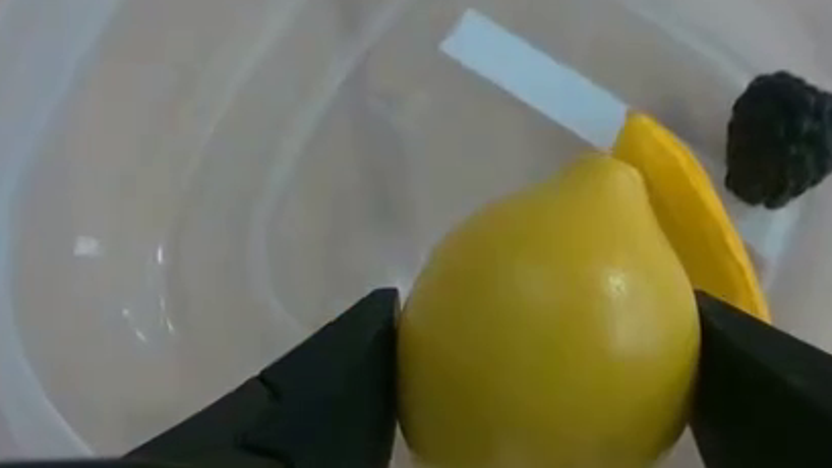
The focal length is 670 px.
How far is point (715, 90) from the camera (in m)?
0.152
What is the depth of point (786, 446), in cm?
7.7
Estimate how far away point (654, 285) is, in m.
0.086
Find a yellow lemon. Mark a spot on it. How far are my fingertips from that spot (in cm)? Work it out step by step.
Where the fingertips would meet: pixel (555, 317), depth ≈ 10.9 cm
Yellow lemon: pixel (544, 348), depth ≈ 8.1 cm
Forward = object depth − fingertip depth = 8.1 − 10.9 = -2.8 cm
Right of the fingertips ≈ -0.4 cm
Down from the fingertips ≈ -0.1 cm
Distance = √(forward² + right² + down²) = √((-2.8)² + (-0.4)² + (-0.1)²) = 2.8 cm
